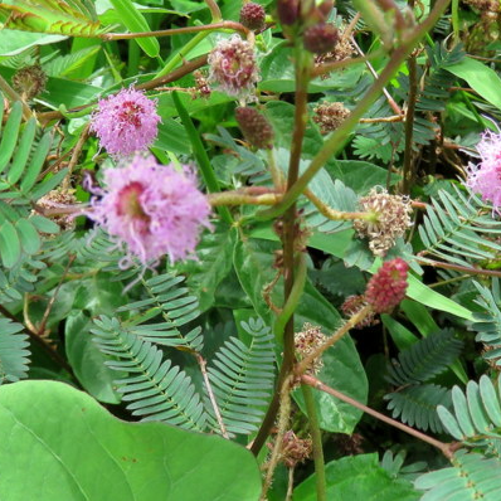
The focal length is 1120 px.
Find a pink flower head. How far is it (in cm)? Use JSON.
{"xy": [151, 210], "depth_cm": 17.1}
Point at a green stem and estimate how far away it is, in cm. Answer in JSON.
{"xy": [176, 32], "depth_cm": 25.7}
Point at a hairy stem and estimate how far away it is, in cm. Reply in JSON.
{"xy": [379, 416], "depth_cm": 21.7}
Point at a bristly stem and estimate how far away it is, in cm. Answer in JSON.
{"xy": [288, 241], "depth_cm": 19.5}
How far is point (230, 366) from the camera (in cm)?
27.3
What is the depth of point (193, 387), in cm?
26.5
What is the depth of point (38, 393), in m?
0.238
